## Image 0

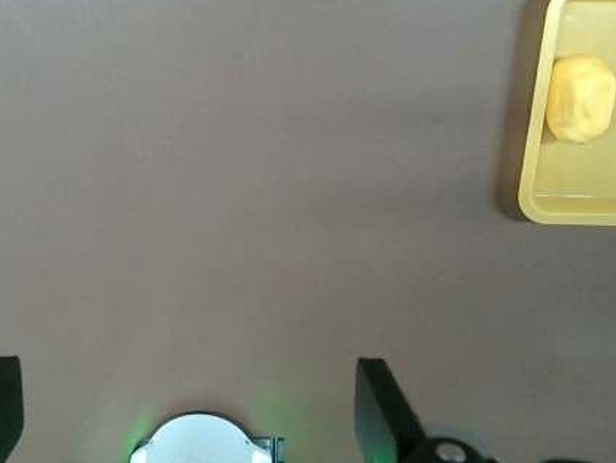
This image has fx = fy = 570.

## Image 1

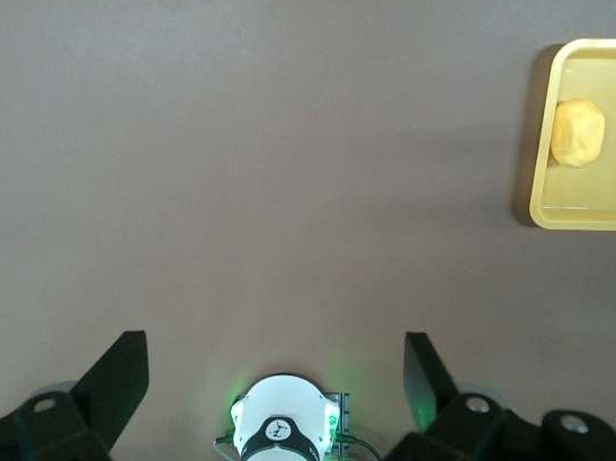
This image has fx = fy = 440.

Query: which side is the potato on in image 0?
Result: right
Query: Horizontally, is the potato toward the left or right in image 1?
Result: right
